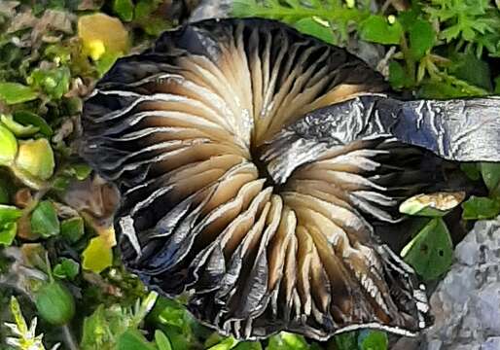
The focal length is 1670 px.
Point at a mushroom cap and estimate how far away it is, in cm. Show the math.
Position in the image: (256, 182)
Endpoints: (130, 56), (410, 333)
Size in pixels = √((410 - 130)² + (333 - 56)²) = 394 px
True size ≈ 4.4 cm
Depth = focal length · true size / size in pixels = 1670 · 4.4 / 394 = 18.6 cm
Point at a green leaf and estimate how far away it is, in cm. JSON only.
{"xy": [431, 204], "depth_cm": 19.5}
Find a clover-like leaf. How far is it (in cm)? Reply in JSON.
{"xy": [430, 250], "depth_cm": 19.9}
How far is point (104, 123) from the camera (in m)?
0.187
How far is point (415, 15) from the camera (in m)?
0.210
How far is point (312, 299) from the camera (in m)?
0.182
